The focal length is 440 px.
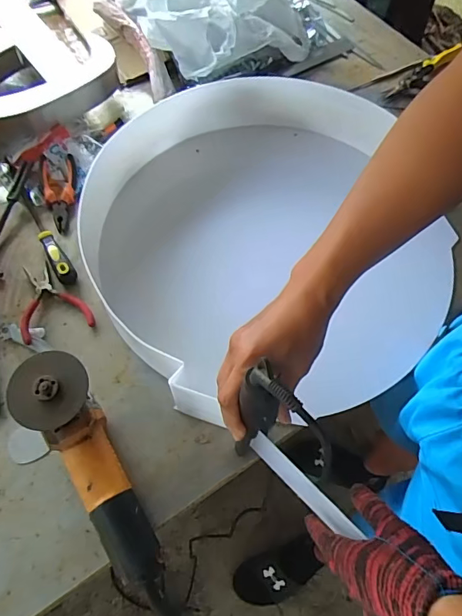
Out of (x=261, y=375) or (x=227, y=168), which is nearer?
(x=261, y=375)

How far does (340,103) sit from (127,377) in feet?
1.966

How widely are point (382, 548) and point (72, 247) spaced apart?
1.994 ft

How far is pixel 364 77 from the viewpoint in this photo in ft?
3.122

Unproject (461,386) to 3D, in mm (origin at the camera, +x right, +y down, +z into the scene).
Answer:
(258, 88, 495)

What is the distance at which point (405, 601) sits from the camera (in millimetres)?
368

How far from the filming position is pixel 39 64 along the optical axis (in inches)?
32.18

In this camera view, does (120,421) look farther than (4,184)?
No

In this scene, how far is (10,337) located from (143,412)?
0.232m

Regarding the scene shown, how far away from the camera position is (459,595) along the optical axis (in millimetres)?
351

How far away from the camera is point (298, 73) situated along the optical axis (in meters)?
0.958

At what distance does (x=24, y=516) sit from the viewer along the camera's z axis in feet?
1.808

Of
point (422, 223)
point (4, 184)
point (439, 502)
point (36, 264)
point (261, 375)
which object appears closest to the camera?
point (261, 375)

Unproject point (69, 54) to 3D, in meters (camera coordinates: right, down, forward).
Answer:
(-0.334, -0.525, 0.918)

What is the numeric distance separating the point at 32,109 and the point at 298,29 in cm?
54.4

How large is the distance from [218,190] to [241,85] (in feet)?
0.671

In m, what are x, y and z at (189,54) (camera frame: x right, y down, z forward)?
(-0.078, -0.477, 0.836)

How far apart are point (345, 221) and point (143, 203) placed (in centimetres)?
55.8

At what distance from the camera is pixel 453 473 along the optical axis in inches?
18.91

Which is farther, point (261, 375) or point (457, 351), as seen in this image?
point (457, 351)

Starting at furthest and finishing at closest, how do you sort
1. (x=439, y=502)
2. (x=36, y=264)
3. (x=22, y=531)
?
(x=36, y=264) → (x=22, y=531) → (x=439, y=502)

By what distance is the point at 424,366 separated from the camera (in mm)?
604

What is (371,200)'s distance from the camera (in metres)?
0.389
